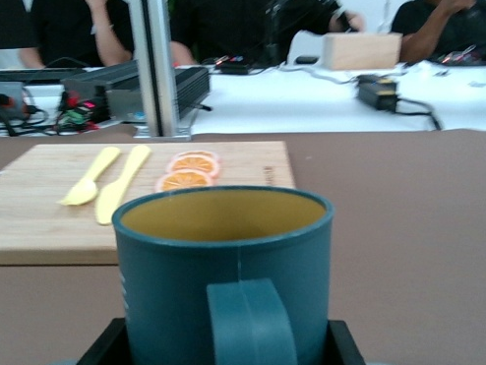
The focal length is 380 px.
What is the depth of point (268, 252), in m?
0.10
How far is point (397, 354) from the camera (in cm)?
22.3
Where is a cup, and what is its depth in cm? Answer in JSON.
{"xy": [224, 265], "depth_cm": 10.3}
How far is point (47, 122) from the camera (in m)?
0.66
